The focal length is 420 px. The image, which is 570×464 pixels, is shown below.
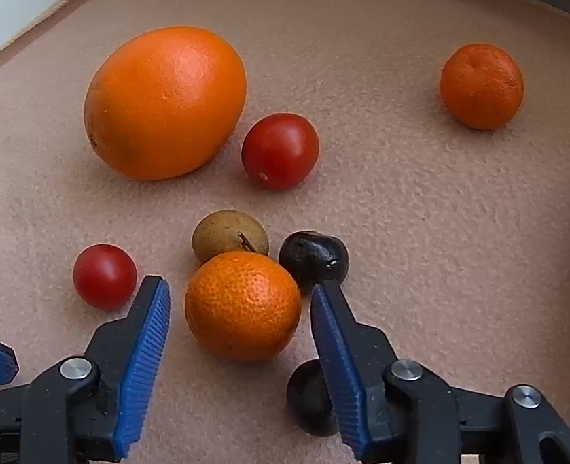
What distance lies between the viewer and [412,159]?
17.6 cm

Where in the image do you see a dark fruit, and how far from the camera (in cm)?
(310, 399), 11.6 cm

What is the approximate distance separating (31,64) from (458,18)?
0.300 m

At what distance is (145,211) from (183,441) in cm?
9.8

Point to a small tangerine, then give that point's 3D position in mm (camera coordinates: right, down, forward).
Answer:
(242, 305), at (-12, 21, 117)

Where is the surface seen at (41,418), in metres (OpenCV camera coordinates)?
(-0.042, 0.035, 0.060)

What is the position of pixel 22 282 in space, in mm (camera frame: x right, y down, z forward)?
(-116, 26, 161)

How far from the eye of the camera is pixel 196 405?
131mm

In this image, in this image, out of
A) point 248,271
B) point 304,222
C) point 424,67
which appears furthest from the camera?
point 424,67

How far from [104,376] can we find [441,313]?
4.43 inches

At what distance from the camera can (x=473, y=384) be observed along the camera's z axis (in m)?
0.127

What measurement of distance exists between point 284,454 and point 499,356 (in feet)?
0.261

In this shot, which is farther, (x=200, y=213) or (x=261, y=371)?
(x=200, y=213)

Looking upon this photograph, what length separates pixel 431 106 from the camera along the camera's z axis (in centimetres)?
19.0

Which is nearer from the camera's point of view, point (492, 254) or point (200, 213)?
point (492, 254)

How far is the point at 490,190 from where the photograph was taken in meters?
0.163

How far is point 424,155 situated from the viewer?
17.6cm

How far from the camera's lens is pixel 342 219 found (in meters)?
0.165

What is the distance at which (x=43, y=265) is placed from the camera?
16.4cm
